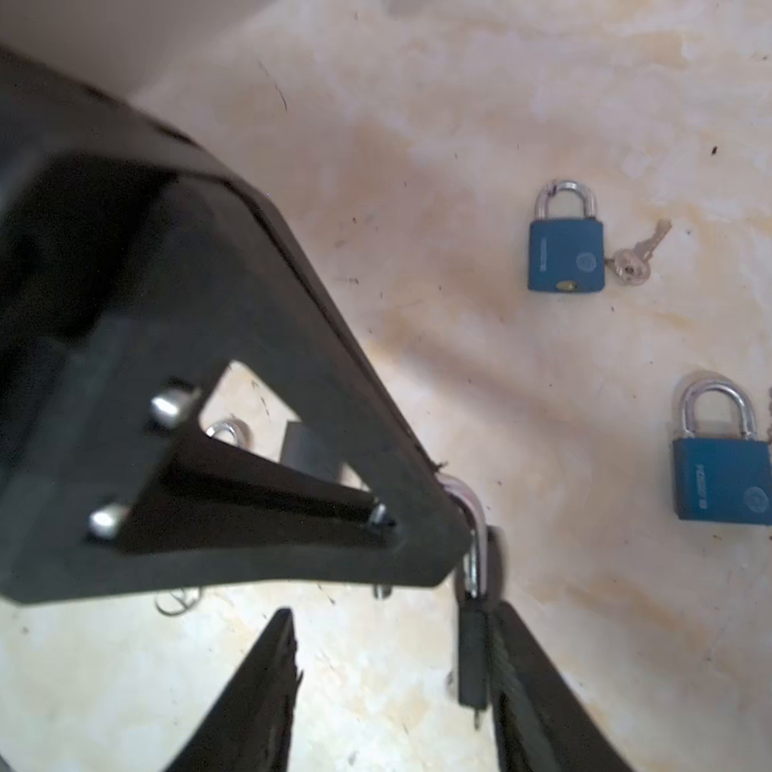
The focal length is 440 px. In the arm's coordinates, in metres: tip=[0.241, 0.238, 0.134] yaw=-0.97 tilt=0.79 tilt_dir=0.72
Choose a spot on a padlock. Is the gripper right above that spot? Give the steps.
Padlock: pixel (474, 649)
Going straight down, the gripper lands at: (415, 584)
Error right in the image ≈ 0.018 m
Error up in the image ≈ 0.001 m
Image right, in the arm's axes = (cos(yaw), sin(yaw)) = (cos(-0.97), sin(-0.97)) = (0.565, -0.825)
Image up, in the arm's axes = (-sin(yaw), cos(yaw)) = (0.825, 0.565)
Move = error right · image right + error up · image up = 0.018 · (0.565, -0.825) + 0.001 · (0.825, 0.565) = (0.011, -0.014) m
Goal = tip + move = (0.241, 0.238) + (0.011, -0.014) = (0.252, 0.224) m
Distance to move = √(0.011² + (-0.014)²) = 0.018 m
Lined up (within 0.02 m)? 0.018 < 0.02, so yes
